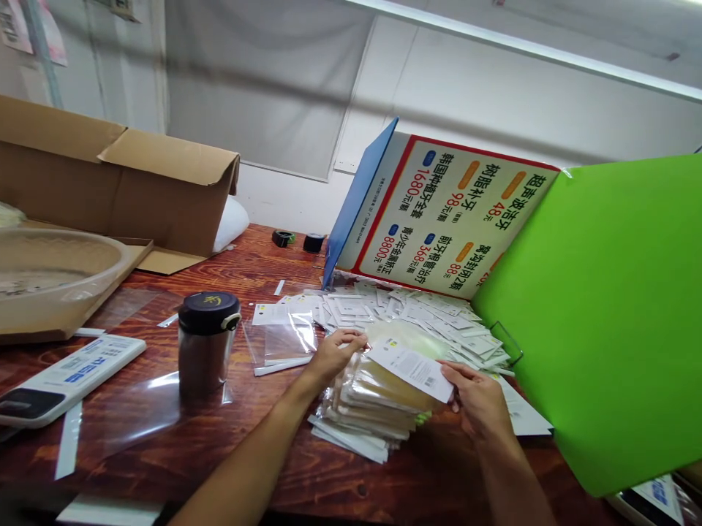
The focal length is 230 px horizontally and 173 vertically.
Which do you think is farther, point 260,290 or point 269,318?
point 260,290

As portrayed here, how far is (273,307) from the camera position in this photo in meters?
0.590

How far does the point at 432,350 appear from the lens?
17.84 inches

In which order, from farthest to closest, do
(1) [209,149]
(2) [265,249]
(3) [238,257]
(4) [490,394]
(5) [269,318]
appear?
(2) [265,249] → (3) [238,257] → (1) [209,149] → (5) [269,318] → (4) [490,394]

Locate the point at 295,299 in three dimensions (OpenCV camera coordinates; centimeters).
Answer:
(-15.6, 13.6, 64.4)

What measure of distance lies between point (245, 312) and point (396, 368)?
1.240 feet

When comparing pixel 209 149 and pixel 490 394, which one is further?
pixel 209 149

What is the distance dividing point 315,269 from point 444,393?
66.5 cm

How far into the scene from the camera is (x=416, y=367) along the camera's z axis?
1.238 feet

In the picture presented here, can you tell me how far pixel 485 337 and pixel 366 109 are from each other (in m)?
2.045

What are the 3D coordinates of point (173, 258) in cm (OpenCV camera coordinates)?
(-56.7, -2.1, 73.2)

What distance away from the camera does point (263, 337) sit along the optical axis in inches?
19.19

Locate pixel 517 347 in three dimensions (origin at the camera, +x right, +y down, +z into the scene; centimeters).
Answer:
(41.3, 27.9, 58.7)

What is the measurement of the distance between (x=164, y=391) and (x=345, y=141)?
208.1 centimetres

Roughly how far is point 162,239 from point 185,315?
712 millimetres

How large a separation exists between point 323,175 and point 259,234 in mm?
1089

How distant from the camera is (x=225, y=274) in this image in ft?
2.321

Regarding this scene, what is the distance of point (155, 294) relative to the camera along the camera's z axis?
547mm

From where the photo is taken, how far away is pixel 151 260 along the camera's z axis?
0.689 m

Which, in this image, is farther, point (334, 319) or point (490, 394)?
point (334, 319)

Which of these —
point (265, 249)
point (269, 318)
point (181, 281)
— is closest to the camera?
point (269, 318)

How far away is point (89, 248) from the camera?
1.724 feet

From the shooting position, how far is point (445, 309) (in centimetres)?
74.7
